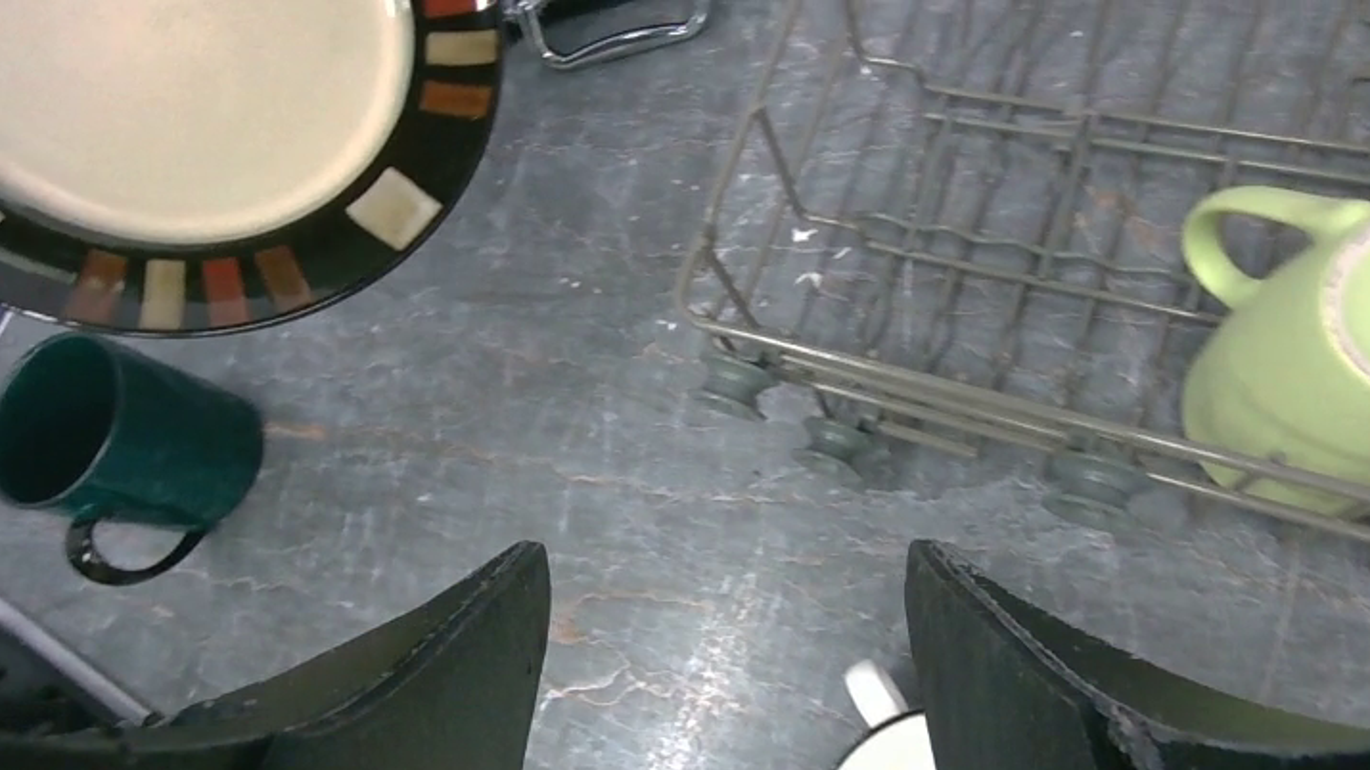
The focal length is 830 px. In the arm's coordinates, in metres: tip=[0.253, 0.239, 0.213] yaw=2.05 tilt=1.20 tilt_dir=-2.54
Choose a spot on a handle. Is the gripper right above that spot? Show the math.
Handle: pixel (1323, 215)
Spot straight below the gripper: (877, 643)
Gap right in the picture ≈ 0.144 m
Gap up in the picture ≈ 0.106 m
Picture right, in the arm's axes = (cos(yaw), sin(yaw)) = (cos(2.05), sin(2.05)) = (-0.461, 0.887)
Picture up, in the arm's axes = (-sin(yaw), cos(yaw)) = (-0.887, -0.461)
Move = gap right × picture right + gap up × picture up = 0.144 × (-0.461, 0.887) + 0.106 × (-0.887, -0.461) = (-0.160, 0.079) m
New position = tip + move = (0.253, 0.239) + (-0.160, 0.079) = (0.093, 0.318) m
Length of the move = √((-0.160)² + 0.079²) = 0.178 m
Lined up (within 0.02 m)? 0.178 ≥ 0.02, so no
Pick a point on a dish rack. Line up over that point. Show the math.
Dish rack: pixel (985, 144)
Spot straight below the gripper: (877, 643)
Gap right in the picture ≈ 0.061 m
Gap up in the picture ≈ 0.221 m
Picture right, in the arm's axes = (cos(yaw), sin(yaw)) = (cos(2.05), sin(2.05)) = (-0.461, 0.887)
Picture up, in the arm's axes = (-sin(yaw), cos(yaw)) = (-0.887, -0.461)
Move = gap right × picture right + gap up × picture up = 0.061 × (-0.461, 0.887) + 0.221 × (-0.887, -0.461) = (-0.224, -0.048) m
New position = tip + move = (0.253, 0.239) + (-0.224, -0.048) = (0.029, 0.191) m
Length of the move = √((-0.224)² + (-0.048)²) = 0.229 m
Lined up to begin with (within 0.02 m)? 0.229 ≥ 0.02, so no
